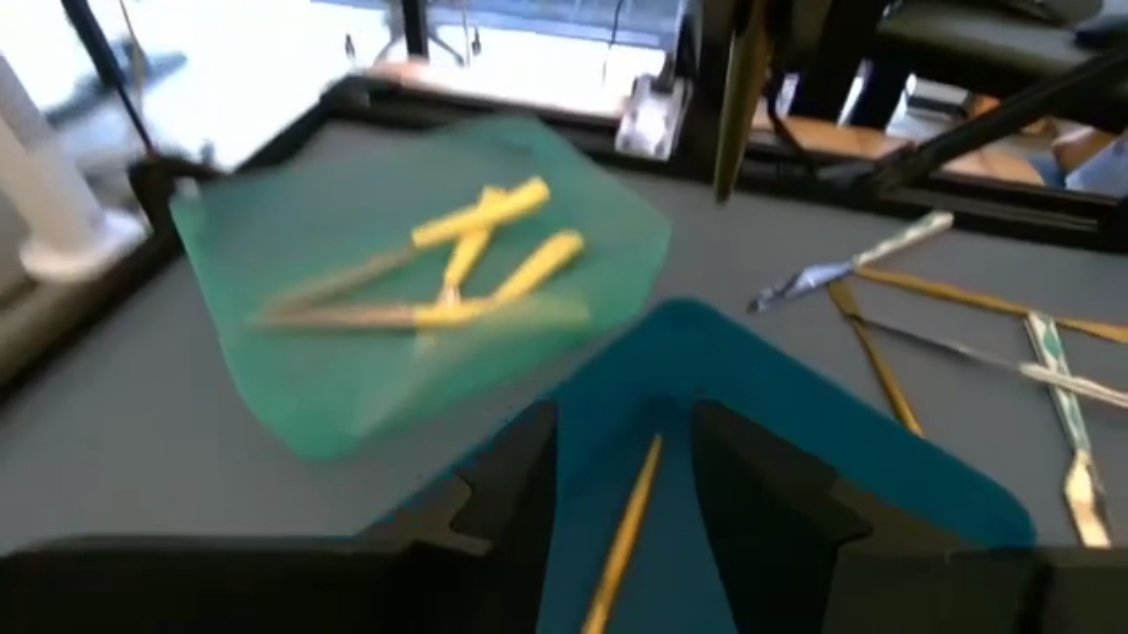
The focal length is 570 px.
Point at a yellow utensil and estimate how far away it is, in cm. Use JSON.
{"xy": [910, 282], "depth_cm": 42.6}
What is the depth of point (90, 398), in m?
0.308
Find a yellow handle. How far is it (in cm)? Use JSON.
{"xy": [512, 208], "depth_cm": 43.5}
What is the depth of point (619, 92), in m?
0.611
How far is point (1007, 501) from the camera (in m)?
0.229
